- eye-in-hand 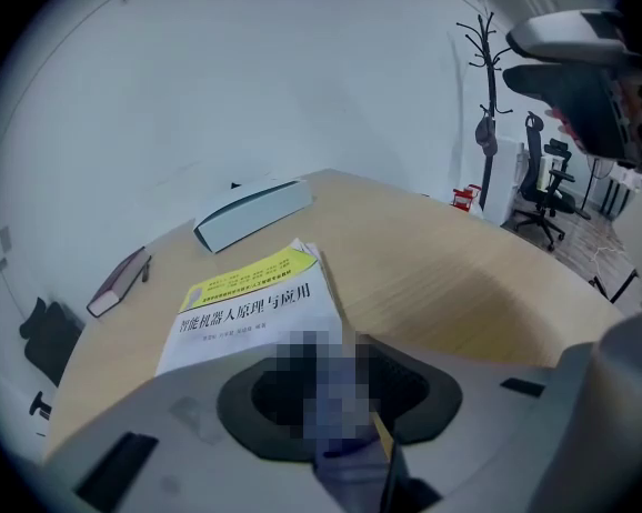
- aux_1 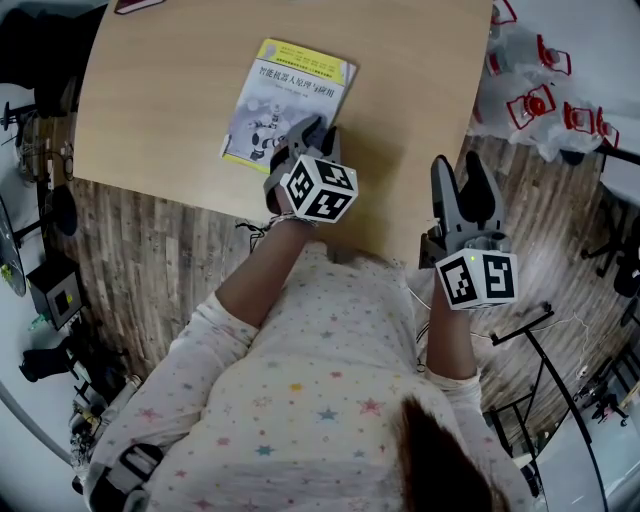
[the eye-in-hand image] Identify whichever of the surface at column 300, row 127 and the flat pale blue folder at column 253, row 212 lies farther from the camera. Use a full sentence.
Of the surface at column 300, row 127 and the flat pale blue folder at column 253, row 212, the one farther from the camera is the surface at column 300, row 127.
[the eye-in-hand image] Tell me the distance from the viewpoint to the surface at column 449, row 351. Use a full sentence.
The distance from the camera to the surface at column 449, row 351 is 0.087m.
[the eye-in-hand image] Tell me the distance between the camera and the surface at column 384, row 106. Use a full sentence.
The camera is separated from the surface at column 384, row 106 by 0.634m.
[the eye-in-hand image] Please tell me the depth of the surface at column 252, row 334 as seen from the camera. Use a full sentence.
The surface at column 252, row 334 appears at a camera distance of 0.127m.
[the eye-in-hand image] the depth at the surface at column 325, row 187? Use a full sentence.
The depth of the surface at column 325, row 187 is 0.480m.
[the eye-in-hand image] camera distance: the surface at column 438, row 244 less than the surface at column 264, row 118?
yes
